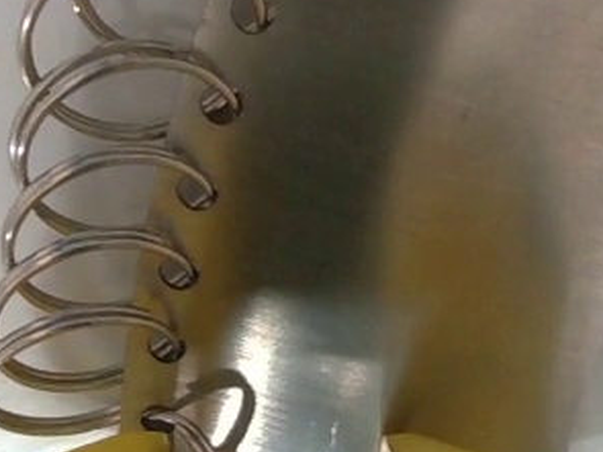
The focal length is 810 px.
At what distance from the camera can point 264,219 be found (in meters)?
0.08

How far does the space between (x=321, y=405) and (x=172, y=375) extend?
0.68 inches

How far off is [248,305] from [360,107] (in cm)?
2.5

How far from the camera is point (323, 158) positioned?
8.2cm

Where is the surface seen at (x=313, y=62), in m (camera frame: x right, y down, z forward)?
(0.001, -0.016, 0.078)

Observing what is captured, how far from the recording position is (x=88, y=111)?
0.08 meters

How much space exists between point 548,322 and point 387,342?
0.02 metres

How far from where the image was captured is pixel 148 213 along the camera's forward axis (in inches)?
3.29

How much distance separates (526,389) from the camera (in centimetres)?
9.4

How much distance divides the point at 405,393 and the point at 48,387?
0.04 meters

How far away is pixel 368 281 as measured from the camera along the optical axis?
0.09m

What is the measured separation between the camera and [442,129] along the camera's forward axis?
0.08 m

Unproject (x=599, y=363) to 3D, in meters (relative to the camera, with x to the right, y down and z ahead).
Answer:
(0.034, 0.015, 0.094)

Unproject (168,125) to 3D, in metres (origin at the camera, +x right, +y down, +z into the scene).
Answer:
(-0.013, -0.010, 0.080)

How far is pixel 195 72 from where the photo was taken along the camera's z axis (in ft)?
0.25

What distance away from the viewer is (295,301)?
88mm
